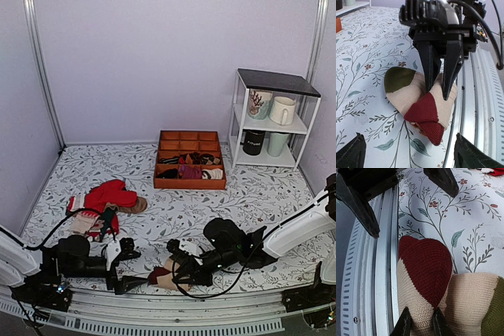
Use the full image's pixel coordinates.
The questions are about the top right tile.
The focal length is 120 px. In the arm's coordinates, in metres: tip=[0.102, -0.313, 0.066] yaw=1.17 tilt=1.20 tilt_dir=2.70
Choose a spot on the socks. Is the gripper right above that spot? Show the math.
Socks: pixel (410, 96)
Where the gripper would land: (404, 153)
Gap right in the picture ~ 0.005 m
Gap up in the picture ~ 0.078 m
Picture right, in the arm's axes = (cos(yaw), sin(yaw)) = (cos(1.17), sin(1.17)) = (0.390, 0.921)
Picture up, in the arm's axes = (-sin(yaw), cos(yaw)) = (-0.921, 0.390)
Move = gap right * picture right + gap up * picture up = 0.005 * (0.390, 0.921) + 0.078 * (-0.921, 0.390) = (-0.070, 0.035) m
Target = tip + move = (0.102, -0.313) + (-0.070, 0.035) = (0.032, -0.278) m
Distance to move = sqrt((-0.070)**2 + 0.035**2) = 0.078 m
Lined up (within 0.02 m)? 0.078 >= 0.02, so no
